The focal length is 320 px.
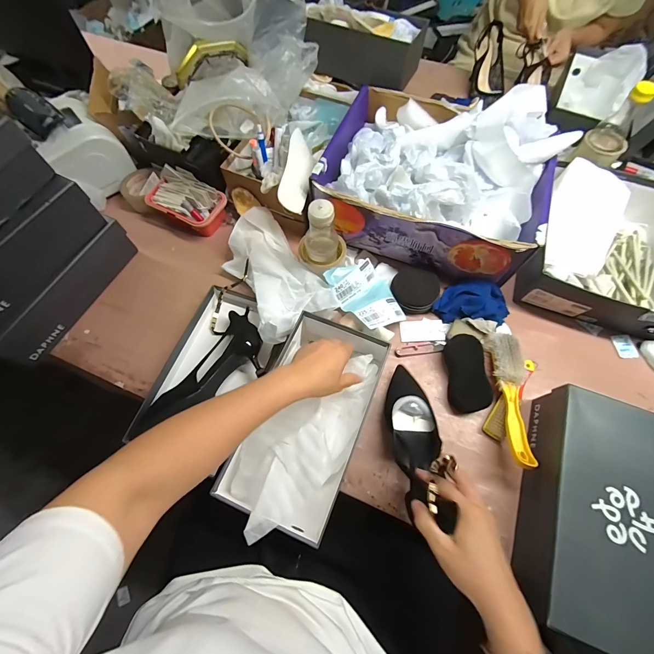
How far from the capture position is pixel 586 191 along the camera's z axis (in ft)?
2.058

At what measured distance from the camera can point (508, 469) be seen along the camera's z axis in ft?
1.685

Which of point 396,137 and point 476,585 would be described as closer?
point 476,585

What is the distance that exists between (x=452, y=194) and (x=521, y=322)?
0.286 m

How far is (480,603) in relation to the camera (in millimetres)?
305

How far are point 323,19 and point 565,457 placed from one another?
958 mm

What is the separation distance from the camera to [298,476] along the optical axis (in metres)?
0.408

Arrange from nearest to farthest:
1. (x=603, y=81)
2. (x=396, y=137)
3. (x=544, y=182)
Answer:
(x=544, y=182) < (x=396, y=137) < (x=603, y=81)

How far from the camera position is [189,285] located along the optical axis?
667 millimetres

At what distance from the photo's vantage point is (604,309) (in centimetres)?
56.3

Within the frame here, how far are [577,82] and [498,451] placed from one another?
1.027m

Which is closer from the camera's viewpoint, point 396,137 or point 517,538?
point 517,538

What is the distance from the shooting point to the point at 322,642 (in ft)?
0.951

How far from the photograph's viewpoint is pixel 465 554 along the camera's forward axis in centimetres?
32.2

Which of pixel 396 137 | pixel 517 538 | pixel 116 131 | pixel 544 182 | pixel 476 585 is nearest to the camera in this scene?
pixel 476 585

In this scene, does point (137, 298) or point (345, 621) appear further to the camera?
point (137, 298)

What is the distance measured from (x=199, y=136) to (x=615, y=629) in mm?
950

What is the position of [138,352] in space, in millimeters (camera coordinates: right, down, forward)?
(-353, 48, 597)

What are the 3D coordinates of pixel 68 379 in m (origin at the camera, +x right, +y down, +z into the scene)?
(-1.153, 0.234, 1.425)

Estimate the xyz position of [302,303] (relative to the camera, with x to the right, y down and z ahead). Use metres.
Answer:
(-0.044, -0.042, 0.571)

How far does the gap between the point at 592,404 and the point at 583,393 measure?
0.056 ft

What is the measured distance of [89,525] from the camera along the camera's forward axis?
0.747 feet

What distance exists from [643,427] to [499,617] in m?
0.333
